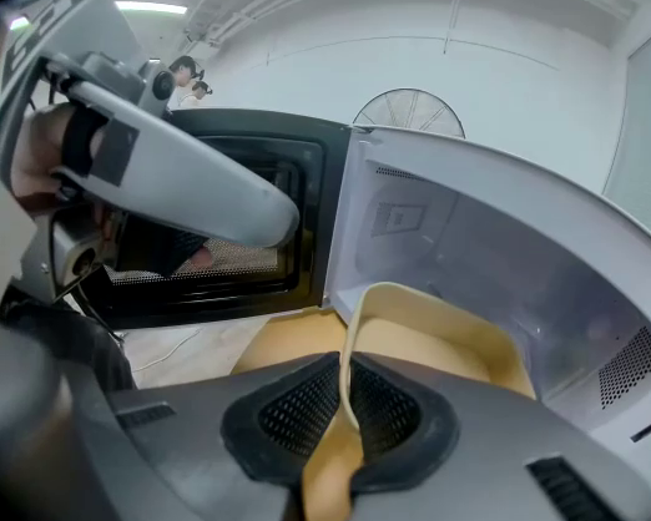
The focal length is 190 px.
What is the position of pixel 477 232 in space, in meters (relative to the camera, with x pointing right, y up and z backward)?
(0.284, 0.052, -0.285)

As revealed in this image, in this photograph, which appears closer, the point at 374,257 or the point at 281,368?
the point at 281,368

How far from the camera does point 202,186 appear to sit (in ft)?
0.16

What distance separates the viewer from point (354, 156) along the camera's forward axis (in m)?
0.16

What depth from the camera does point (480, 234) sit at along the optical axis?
279 millimetres

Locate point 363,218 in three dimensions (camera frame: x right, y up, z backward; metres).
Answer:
(0.043, 0.048, -0.209)

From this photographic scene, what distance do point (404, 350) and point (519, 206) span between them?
136 mm

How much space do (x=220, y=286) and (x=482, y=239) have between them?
42.3 cm

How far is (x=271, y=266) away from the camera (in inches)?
8.77

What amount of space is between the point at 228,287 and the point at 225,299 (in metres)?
0.01

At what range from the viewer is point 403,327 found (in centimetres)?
15.2

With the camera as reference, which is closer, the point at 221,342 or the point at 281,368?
the point at 281,368

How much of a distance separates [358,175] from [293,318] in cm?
21.4

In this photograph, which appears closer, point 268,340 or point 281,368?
point 281,368

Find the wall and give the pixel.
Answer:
(511, 87)

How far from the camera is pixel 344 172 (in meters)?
0.17

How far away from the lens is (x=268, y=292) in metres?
0.23

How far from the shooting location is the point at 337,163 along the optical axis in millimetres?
167
